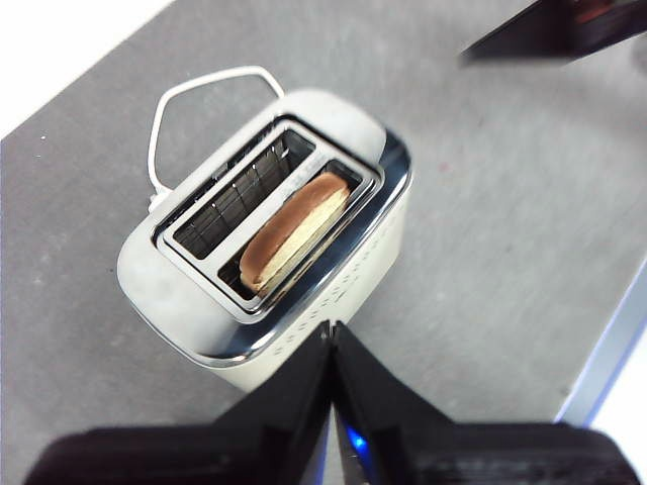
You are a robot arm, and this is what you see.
> Which direction word would guide someone correctly about where the bread at <317, 204> is relative to the toaster at <178, 273>, right or left?
right
> In standard image coordinates, is the x value of the toaster at <178, 273> less than half the image width?
yes
